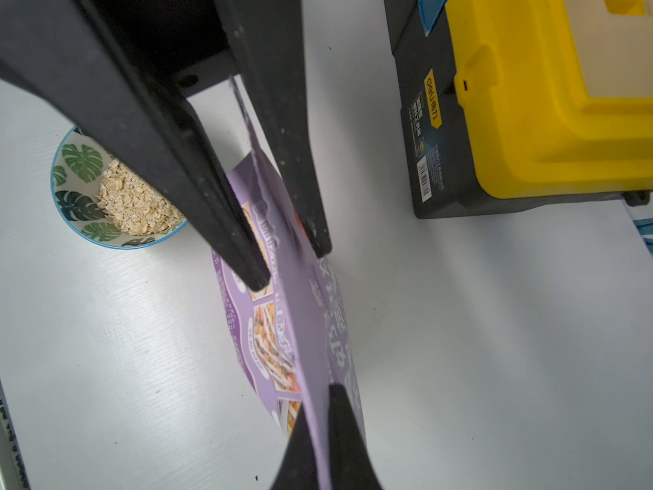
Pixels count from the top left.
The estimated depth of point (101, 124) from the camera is 6 centimetres.
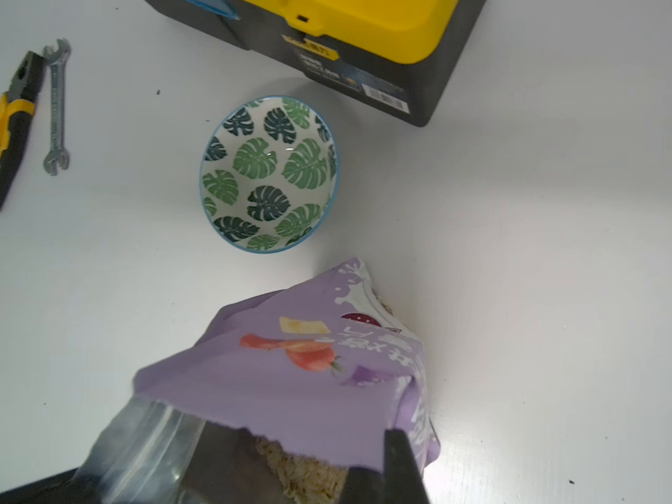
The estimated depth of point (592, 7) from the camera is 28 centimetres.
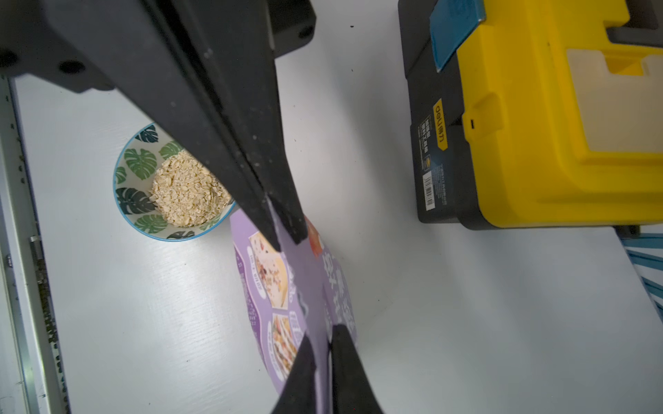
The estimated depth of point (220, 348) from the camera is 26 centimetres.
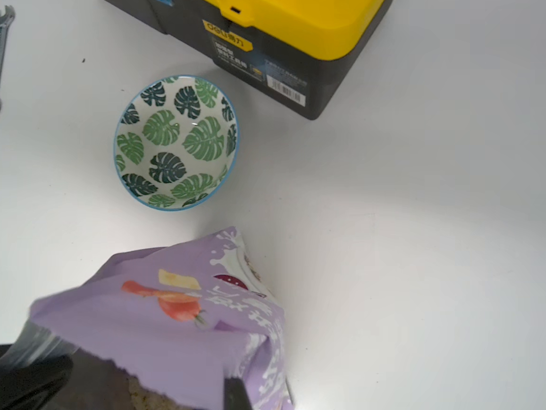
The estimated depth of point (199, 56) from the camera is 36 centimetres.
